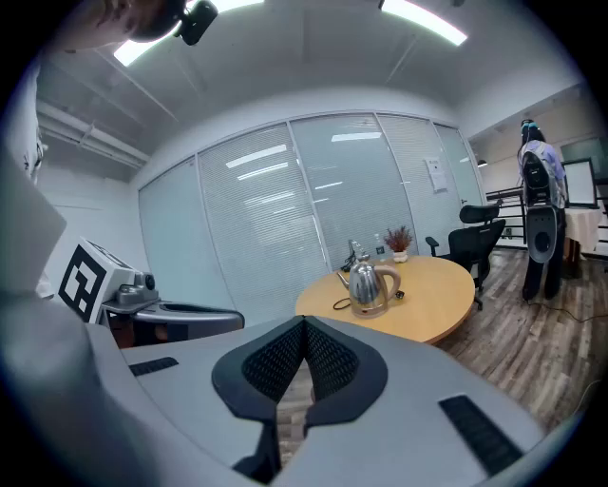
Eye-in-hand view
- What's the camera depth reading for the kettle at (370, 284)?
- ~0.49 meters.
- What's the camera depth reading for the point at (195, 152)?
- ~1.21 meters.
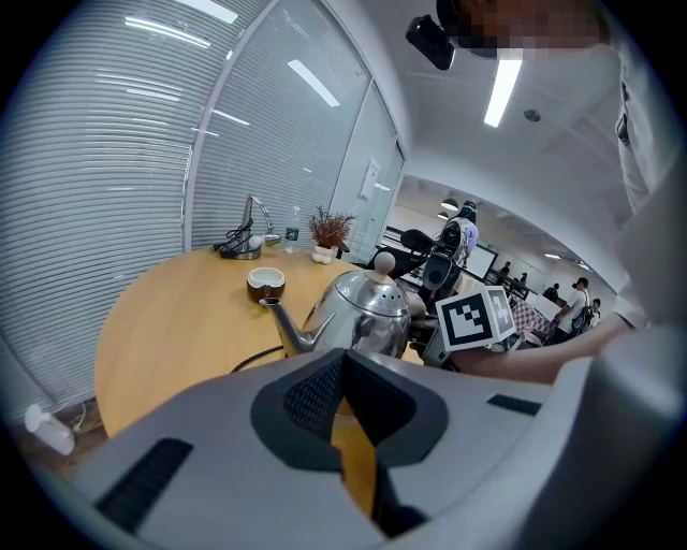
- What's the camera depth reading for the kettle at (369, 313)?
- ~0.15 meters.
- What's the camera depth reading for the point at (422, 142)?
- ~2.50 meters.
